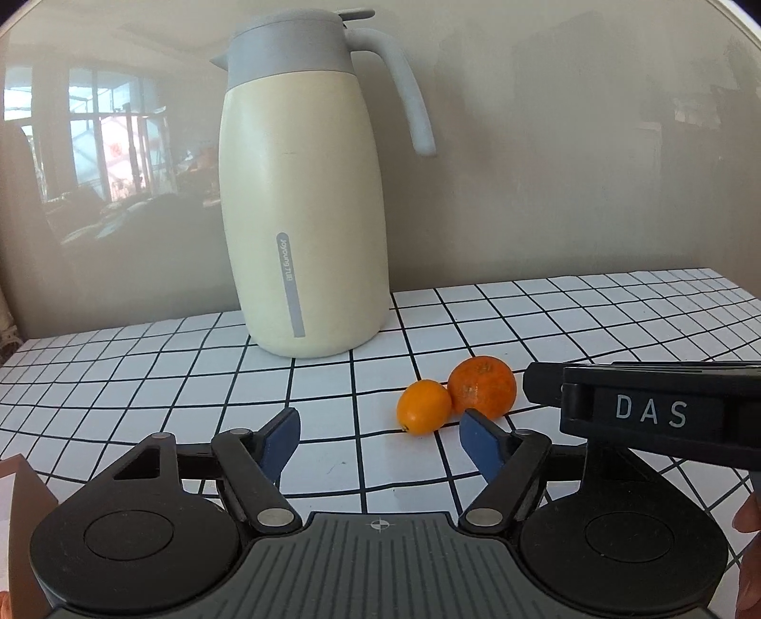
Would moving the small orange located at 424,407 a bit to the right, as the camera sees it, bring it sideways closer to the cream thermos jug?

no

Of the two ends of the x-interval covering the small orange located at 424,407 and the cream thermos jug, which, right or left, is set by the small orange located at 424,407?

right

